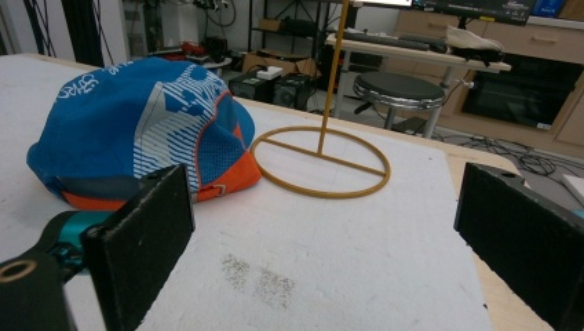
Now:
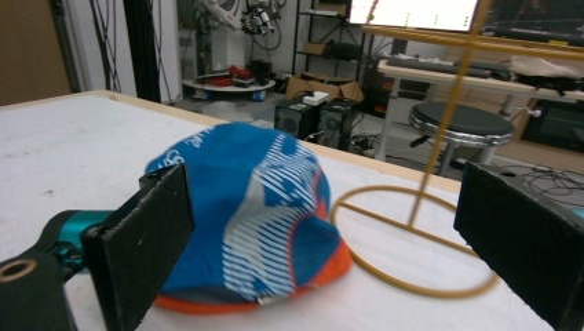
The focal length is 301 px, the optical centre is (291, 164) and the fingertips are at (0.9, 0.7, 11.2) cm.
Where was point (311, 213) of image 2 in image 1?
[212, 120]
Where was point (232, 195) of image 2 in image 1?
[134, 98]
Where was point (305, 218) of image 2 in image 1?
[207, 126]
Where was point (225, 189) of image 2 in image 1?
[129, 94]
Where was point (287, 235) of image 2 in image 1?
[193, 142]
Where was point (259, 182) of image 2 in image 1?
[161, 91]
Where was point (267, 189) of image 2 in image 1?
[169, 96]
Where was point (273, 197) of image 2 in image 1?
[173, 103]
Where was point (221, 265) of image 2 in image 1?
[132, 162]
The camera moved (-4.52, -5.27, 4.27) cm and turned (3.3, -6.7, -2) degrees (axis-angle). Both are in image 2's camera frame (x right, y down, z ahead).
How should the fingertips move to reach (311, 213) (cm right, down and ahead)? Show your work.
Same point in image 1: (212, 120)
Lens distortion: small
Without the rotation = (212, 120) rotated by (-3.3, 6.7, 2) degrees = (250, 136)
Parallax in y = 136 - 213 = -77 px
Pixels from centre = 136 - 164 = -28 px
Depth = (focal length · move down - pixels from centre · move ahead) / parallax = (301 · (-5.27) - (-28) · 4.27) / (-77) = (-1586.27 - (-119.56)) / (-77) = -1466.71 / (-77) = 19.0 cm
Right of the camera = (x - centre x) · depth / focal length = (311 - 291) · 19.0 / 301 = 1.3 cm
Down from the camera = (y - centre y) · depth / focal length = (213 - 164) · 19.0 / 301 = 3.1 cm
Offset = (right, down, depth) - fingertips = (1.3, 3.1, 19.0) - (0.9, 0.7, 11.2) = (0.4, 2.4, 7.8) cm
Between the fingers? no
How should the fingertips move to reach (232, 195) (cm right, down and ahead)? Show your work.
Same point in image 1: (134, 98)
Lens distortion: small
Without the rotation = (134, 98) rotated by (-3.3, 6.7, 2) degrees = (180, 114)
Parallax in y = 114 - 195 = -81 px
Pixels from centre = 114 - 164 = -50 px
Depth = (focal length · move down - pixels from centre · move ahead) / parallax = (301 · (-5.27) - (-50) · 4.27) / (-81) = (-1586.27 - (-213.5)) / (-81) = -1372.77 / (-81) = 16.9 cm
Right of the camera = (x - centre x) · depth / focal length = (232 - 291) · 16.9 / 301 = -3.3 cm
Down from the camera = (y - centre y) · depth / focal length = (195 - 164) · 16.9 / 301 = 1.7 cm
Offset = (right, down, depth) - fingertips = (-3.3, 1.7, 16.9) - (0.9, 0.7, 11.2) = (-4.2, 1.0, 5.7) cm
Between the fingers? no
